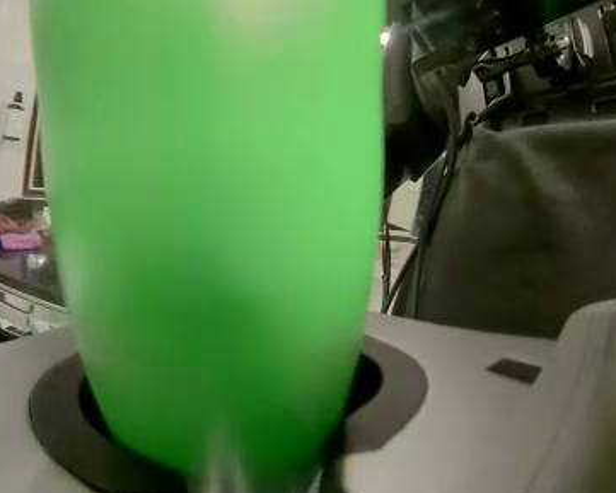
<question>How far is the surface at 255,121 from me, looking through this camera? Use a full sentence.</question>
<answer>In this image, the depth of the surface at 255,121 is roughly 3.5 centimetres.</answer>
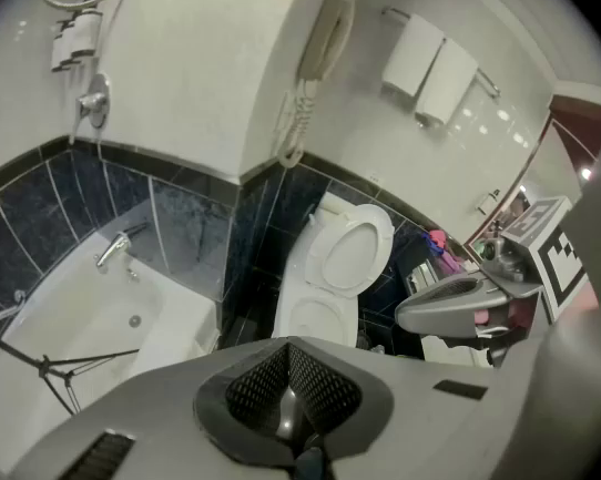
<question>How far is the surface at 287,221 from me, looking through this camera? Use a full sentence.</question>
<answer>In this image, the depth of the surface at 287,221 is roughly 96.5 centimetres.</answer>
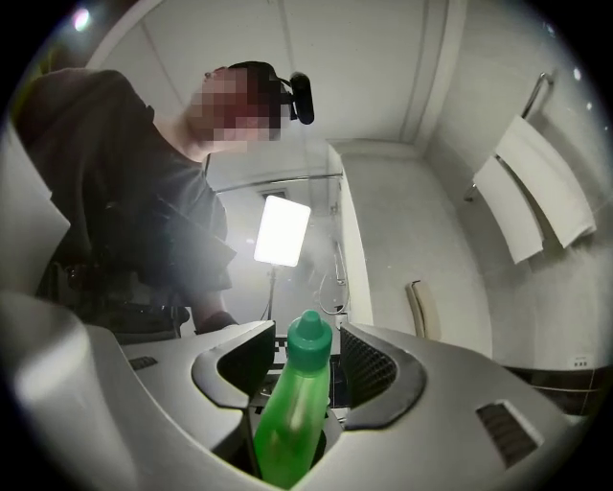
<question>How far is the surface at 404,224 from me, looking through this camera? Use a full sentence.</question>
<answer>In this image, the depth of the surface at 404,224 is roughly 55.6 centimetres.</answer>
